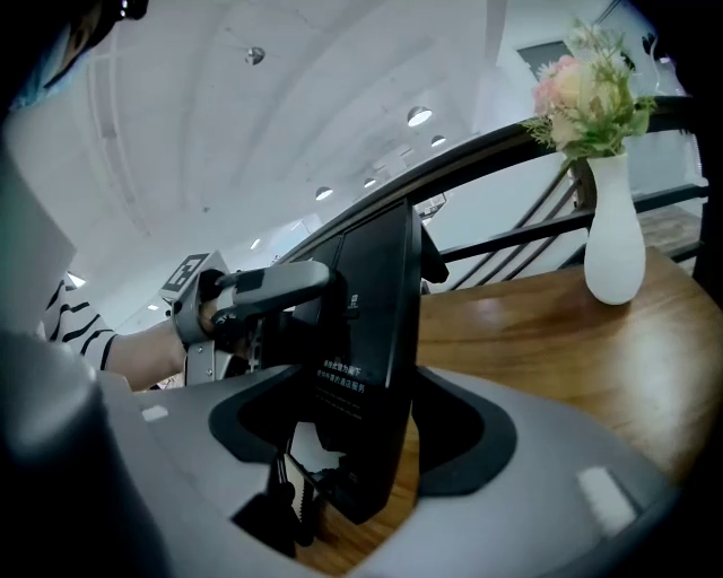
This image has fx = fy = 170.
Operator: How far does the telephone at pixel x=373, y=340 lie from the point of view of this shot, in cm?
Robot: 10.1cm
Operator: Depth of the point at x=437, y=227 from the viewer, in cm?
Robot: 176.2cm
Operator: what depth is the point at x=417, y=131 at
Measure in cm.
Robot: 385.9cm
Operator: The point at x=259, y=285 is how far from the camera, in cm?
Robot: 13.2cm
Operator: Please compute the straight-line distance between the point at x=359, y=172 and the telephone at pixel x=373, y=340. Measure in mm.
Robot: 6506mm
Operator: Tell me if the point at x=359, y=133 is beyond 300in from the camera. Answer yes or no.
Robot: no
